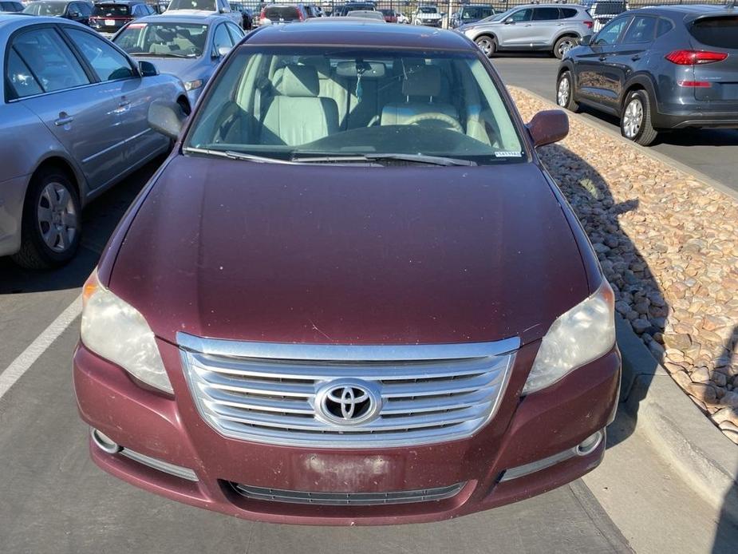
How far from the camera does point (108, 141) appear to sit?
5586mm

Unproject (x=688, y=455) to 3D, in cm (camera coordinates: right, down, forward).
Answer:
(141, 79, 294)

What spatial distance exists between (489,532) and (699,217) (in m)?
4.44

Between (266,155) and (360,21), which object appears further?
(360,21)

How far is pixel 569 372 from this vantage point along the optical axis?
225cm

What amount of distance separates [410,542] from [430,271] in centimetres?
105

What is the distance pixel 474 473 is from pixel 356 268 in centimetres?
80

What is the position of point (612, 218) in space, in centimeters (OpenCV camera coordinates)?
(220, -53, 600)

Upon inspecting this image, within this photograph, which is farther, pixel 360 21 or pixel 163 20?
pixel 163 20

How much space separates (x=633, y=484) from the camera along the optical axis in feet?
9.42

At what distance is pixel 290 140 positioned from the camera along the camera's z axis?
11.6 ft

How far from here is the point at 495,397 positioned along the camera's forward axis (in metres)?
2.12

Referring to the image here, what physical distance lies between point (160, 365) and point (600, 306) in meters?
1.53

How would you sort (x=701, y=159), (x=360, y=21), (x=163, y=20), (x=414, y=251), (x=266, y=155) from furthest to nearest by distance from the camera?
(x=163, y=20), (x=701, y=159), (x=360, y=21), (x=266, y=155), (x=414, y=251)

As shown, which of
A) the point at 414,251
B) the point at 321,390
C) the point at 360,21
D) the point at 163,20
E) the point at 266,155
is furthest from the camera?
the point at 163,20

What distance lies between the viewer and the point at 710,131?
10.2 m

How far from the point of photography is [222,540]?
2.52 meters

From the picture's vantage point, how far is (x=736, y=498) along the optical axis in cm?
274

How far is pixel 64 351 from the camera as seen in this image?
384cm

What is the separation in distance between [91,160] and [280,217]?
3.23 meters

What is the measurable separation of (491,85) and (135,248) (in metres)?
2.28

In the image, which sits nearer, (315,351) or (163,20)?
(315,351)

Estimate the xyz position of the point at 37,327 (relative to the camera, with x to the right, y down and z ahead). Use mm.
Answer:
(-2056, 315, 4121)
